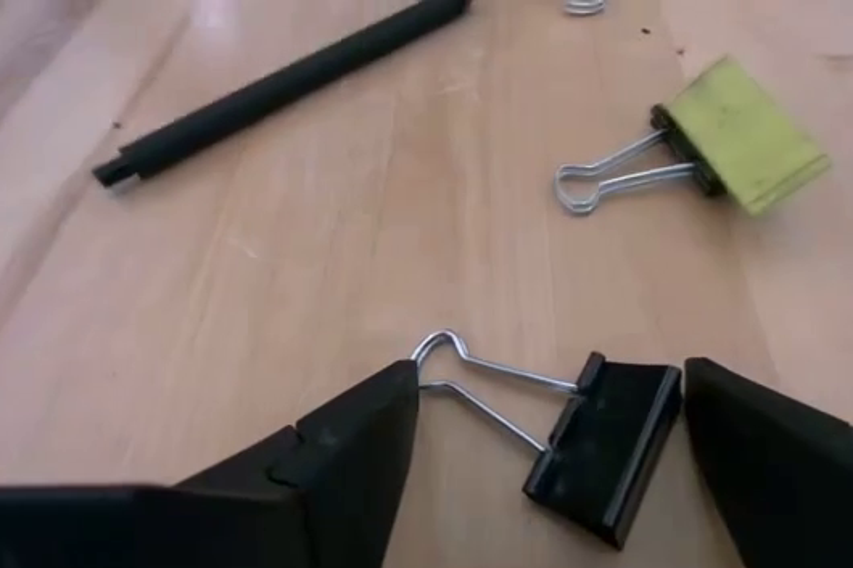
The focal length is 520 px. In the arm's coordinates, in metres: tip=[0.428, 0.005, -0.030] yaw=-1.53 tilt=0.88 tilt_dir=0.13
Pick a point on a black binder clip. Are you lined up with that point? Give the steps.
Black binder clip: at (601, 443)
Where the gripper would land, going straight down: (548, 381)
Gap right in the image ≈ 0.007 m
Gap up in the image ≈ -0.018 m
Image right, in the arm's axes = (cos(yaw), sin(yaw)) = (cos(-1.53), sin(-1.53)) = (0.041, -0.999)
Image up, in the arm's axes = (-sin(yaw), cos(yaw)) = (0.999, 0.041)
Move = gap right * image right + gap up * image up = 0.007 * (0.041, -0.999) + (-0.018) * (0.999, 0.041) = (-0.018, -0.008) m
Target = tip + move = (0.428, 0.005) + (-0.018, -0.008) = (0.410, -0.003) m
Distance to move = sqrt((-0.018)^2 + (-0.008)^2) = 0.01970 m
Lined up (within 0.02 m)? 0.01970 < 0.02, so yes
